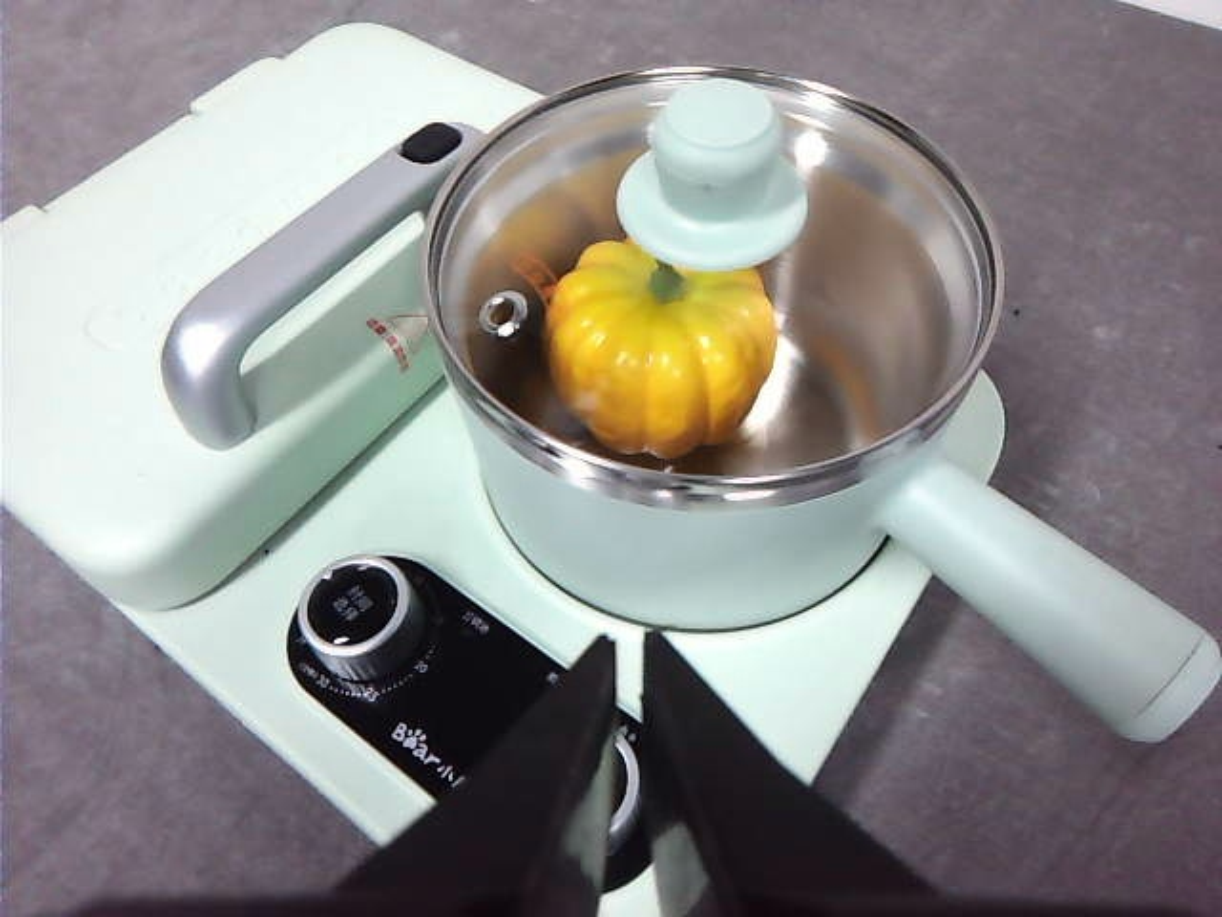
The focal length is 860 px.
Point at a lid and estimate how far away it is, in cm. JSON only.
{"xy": [713, 213], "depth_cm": 21.2}
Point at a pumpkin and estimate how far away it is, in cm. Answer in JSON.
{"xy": [659, 346], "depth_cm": 27.3}
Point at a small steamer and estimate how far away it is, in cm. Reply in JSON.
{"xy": [764, 516], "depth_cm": 21.0}
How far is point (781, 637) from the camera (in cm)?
27.1
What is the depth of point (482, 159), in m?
0.259
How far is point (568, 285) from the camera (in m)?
0.288
